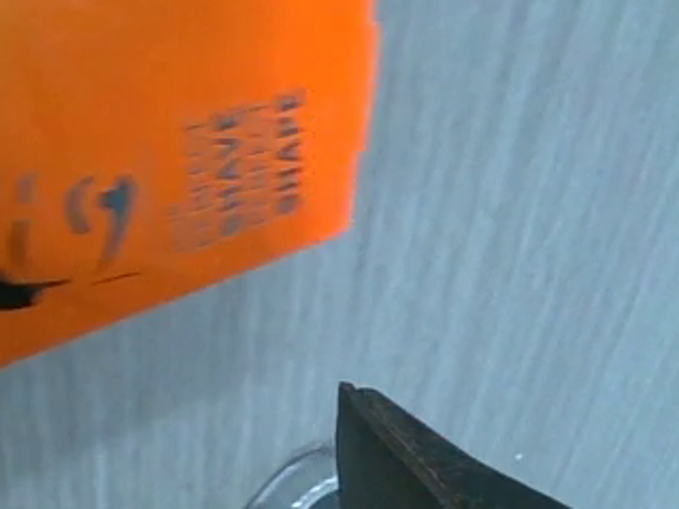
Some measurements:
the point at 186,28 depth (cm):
10.9
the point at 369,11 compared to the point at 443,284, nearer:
point at 369,11
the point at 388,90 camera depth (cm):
17.5
